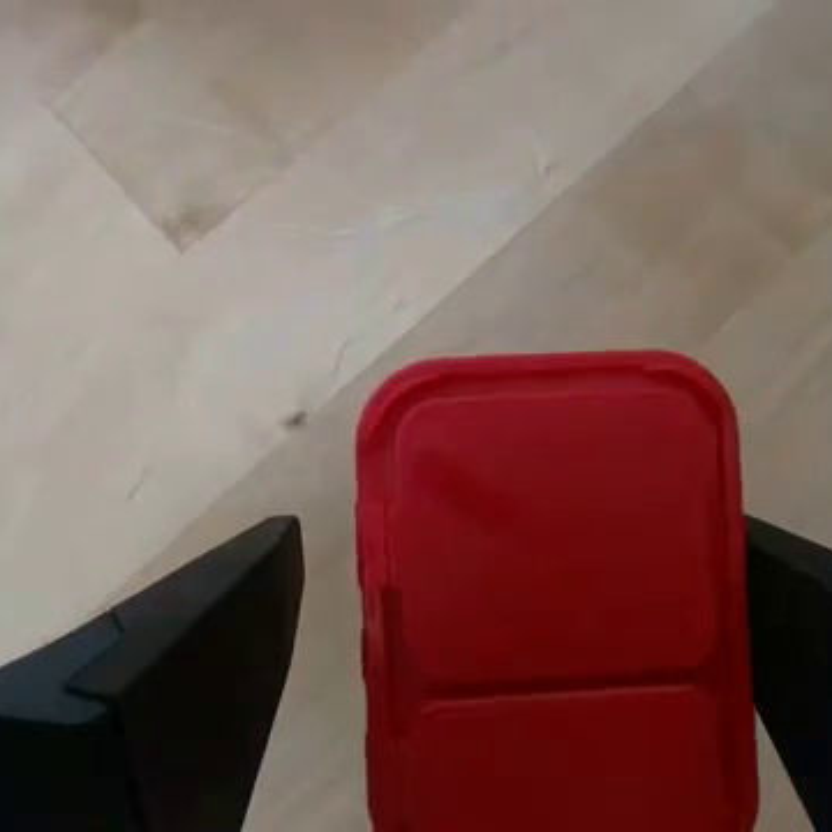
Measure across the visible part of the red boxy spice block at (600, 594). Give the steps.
True size ~ 4.5 cm
Edges: (363, 605), (741, 588)
Apparent size = sqrt((741 - 363)**2 + (605 - 588)**2) = 378 px
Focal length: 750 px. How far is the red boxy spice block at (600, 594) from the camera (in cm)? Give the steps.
Distance = focal length * true size / apparent size = 750 * 4.5 / 378 = 8.9 cm
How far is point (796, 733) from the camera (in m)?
0.084
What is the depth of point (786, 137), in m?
0.175
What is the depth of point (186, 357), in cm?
16.8
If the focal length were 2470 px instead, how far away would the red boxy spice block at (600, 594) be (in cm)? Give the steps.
Distance = focal length * true size / apparent size = 2470 * 4.5 / 378 = 29.4 cm
